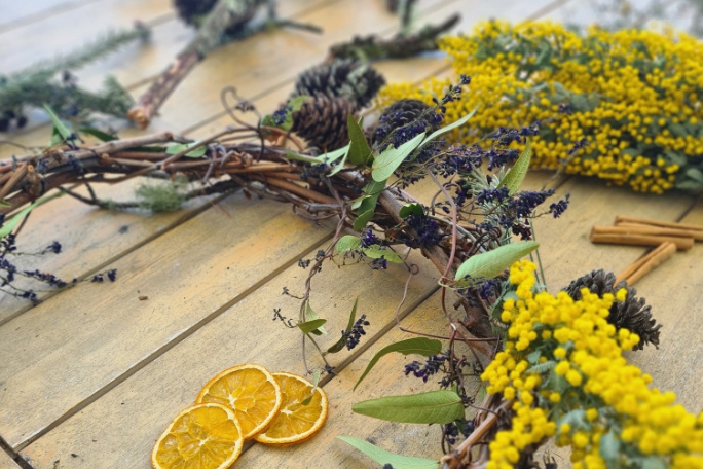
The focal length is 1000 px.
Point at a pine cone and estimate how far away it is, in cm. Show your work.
Location: (621, 310)
Endpoints: (583, 276), (658, 337)
Span in the image = √((658 − 583)² + (337 − 276)²) = 97 px
Physical span ≈ 6.1 cm
Depth = focal length × physical span ÷ span in the image = 1000 × 6.1 ÷ 97 = 62.9 cm
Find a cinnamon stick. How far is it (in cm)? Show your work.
Location: (638, 237)
Endpoints: (591, 232), (693, 242)
Span in the image = √((693 − 591)² + (242 − 232)²) = 102 px
Physical span ≈ 7.6 cm
Depth = focal length × physical span ÷ span in the image = 1000 × 7.6 ÷ 102 = 74.5 cm
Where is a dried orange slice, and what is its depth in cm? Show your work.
Location: (246, 396)
Endpoints: (210, 380), (278, 412)
Span in the image = √((278 − 210)² + (412 − 380)²) = 75 px
Physical span ≈ 4.7 cm
Depth = focal length × physical span ÷ span in the image = 1000 × 4.7 ÷ 75 = 62.7 cm
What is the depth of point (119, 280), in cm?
72.8
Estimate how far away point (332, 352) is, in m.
0.644
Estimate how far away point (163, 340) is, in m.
0.673
